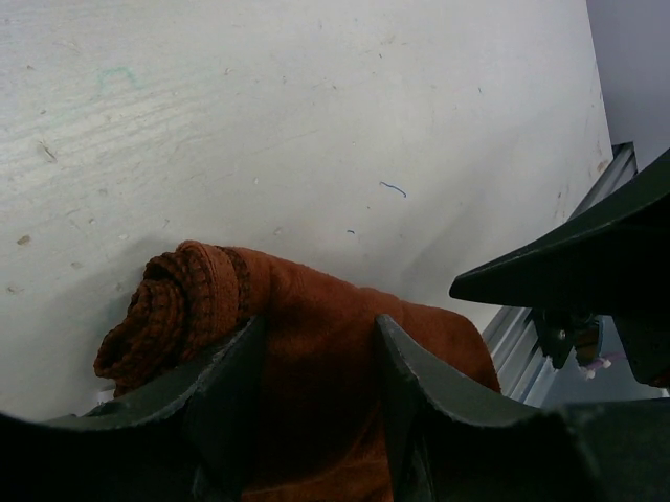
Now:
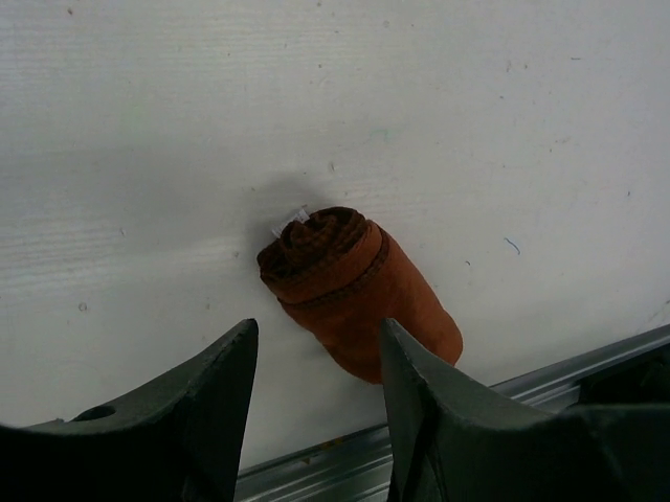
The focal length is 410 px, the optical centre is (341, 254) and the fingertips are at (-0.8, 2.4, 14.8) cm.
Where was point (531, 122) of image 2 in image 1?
[341, 24]
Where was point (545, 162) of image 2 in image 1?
[381, 72]
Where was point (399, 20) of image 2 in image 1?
out of view
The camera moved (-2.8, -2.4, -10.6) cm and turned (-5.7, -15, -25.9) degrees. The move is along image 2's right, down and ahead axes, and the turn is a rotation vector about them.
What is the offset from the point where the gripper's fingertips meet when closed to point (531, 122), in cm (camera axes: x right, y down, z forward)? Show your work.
Match in image 1: (341, 24)
Lens distortion: small
Without the rotation = (341, 24) rotated by (5.7, 15, 25.9) degrees = (578, 2)
Disparity in y = 2 − 122 = -120 px
Pixels from centre = 2 − 254 = -252 px
Depth = (focal length × move down − pixels from centre × move ahead) ÷ disparity = (410 × (-2.4) − (-252) × (-10.6)) ÷ (-120) = (-984 − 2671.2) ÷ (-120) = -3655.2 ÷ (-120) = 30.5 cm
Right of the camera ≈ 14.2 cm
Down from the camera ≈ -9.9 cm
From the fingertips = (right, down, depth) − fingertips = (14.2, -9.9, 30.5) − (-0.8, 2.4, 14.8) = (15.0, -12.3, 15.7) cm
Between the fingers? no
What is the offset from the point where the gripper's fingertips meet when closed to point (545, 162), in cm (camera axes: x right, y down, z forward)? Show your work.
Match in image 1: (381, 72)
Lens distortion: small
Without the rotation = (381, 72) rotated by (5.7, 15, 25.9) degrees = (596, 70)
Disparity in y = 70 − 162 = -92 px
Pixels from centre = 70 − 254 = -184 px
Depth = (focal length × move down − pixels from centre × move ahead) ÷ disparity = (410 × (-2.4) − (-184) × (-10.6)) ÷ (-92) = (-984 − 1950.4) ÷ (-92) = -2934.4 ÷ (-92) = 31.9 cm
Right of the camera ≈ 16.1 cm
Down from the camera ≈ -7.2 cm
From the fingertips = (right, down, depth) − fingertips = (16.1, -7.2, 31.9) − (-0.8, 2.4, 14.8) = (16.9, -9.6, 17.1) cm
Between the fingers? no
